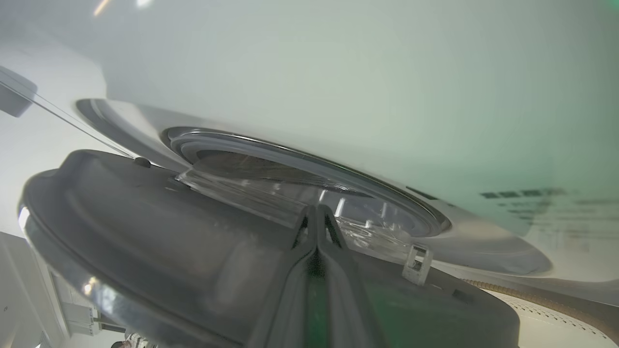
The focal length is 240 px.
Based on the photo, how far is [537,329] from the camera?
391 millimetres
